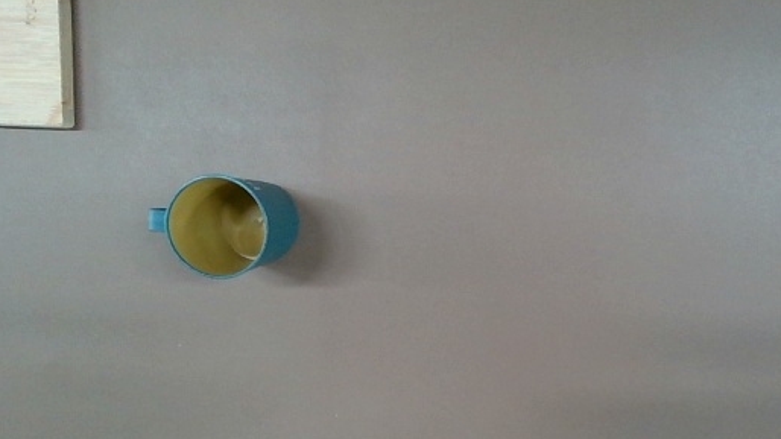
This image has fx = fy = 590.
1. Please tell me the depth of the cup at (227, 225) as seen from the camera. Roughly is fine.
Depth: 0.55 m.
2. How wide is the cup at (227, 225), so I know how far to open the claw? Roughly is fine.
I'd say 0.11 m.
